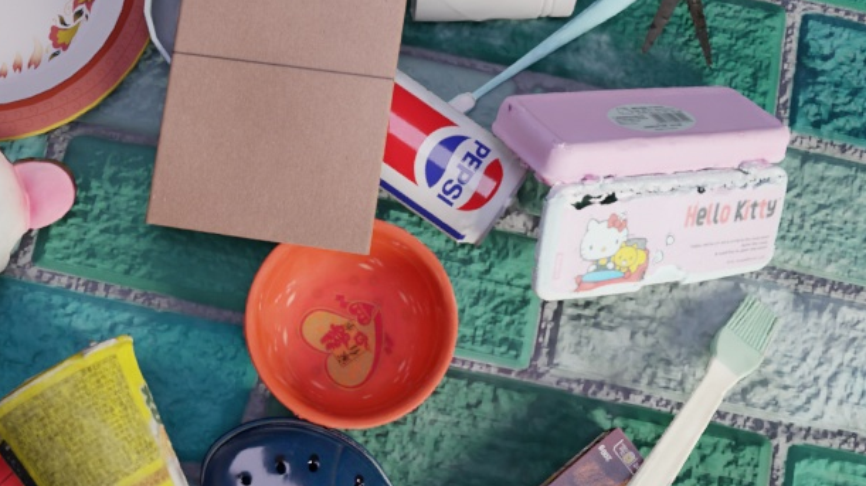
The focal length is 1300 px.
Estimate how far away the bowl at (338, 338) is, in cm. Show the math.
Endpoints: (244, 324), (458, 324)
Physical span ≈ 13.3 cm
Span in pixels = 458 − 244 = 214 px
Depth = focal length × physical span ÷ span in pixels = 1300 × 13.3 ÷ 214 = 80.8 cm
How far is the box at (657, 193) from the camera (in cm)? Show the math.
Endpoints: (493, 132), (789, 132)
Physical span ≈ 18.9 cm
Span in pixels = 789 − 493 = 296 px
Depth = focal length × physical span ÷ span in pixels = 1300 × 18.9 ÷ 296 = 83.0 cm
